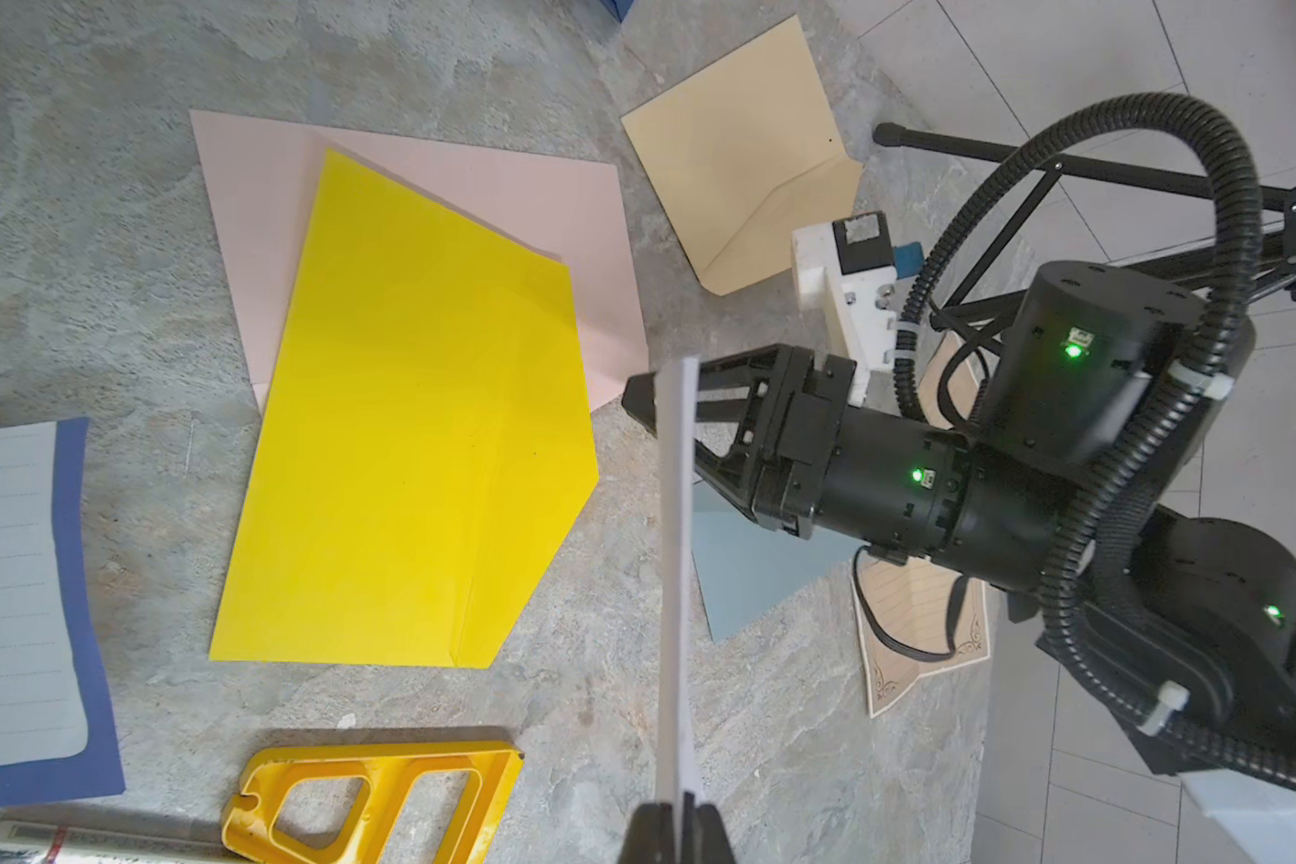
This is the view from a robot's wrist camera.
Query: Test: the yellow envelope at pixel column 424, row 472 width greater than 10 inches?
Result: No
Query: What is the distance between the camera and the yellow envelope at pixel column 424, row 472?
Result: Somewhere near 12.4 inches.
